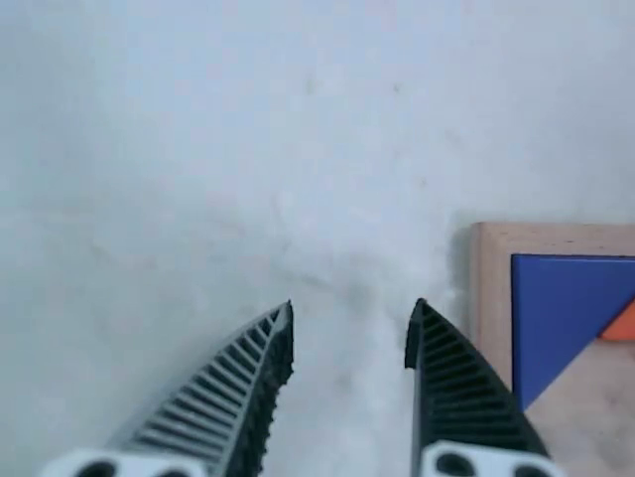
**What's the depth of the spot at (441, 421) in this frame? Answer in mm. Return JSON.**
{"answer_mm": 89}

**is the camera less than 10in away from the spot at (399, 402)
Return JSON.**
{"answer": true}

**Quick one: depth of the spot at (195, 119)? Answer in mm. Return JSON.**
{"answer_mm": 137}

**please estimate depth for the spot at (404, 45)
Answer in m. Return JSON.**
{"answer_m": 0.139}

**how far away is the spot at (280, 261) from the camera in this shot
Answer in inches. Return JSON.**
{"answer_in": 5.4}

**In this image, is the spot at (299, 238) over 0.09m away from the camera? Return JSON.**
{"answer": true}

